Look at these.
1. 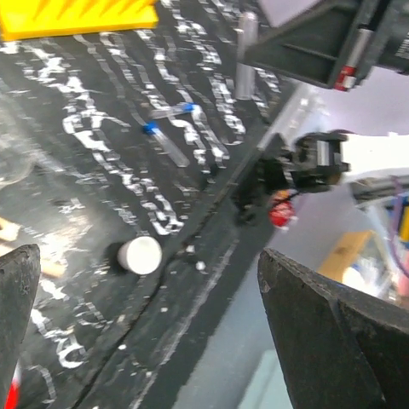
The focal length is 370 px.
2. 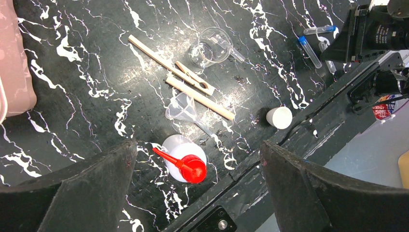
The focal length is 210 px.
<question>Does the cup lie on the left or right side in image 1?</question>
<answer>Left.</answer>
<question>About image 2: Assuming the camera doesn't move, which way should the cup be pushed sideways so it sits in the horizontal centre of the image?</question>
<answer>Left.</answer>
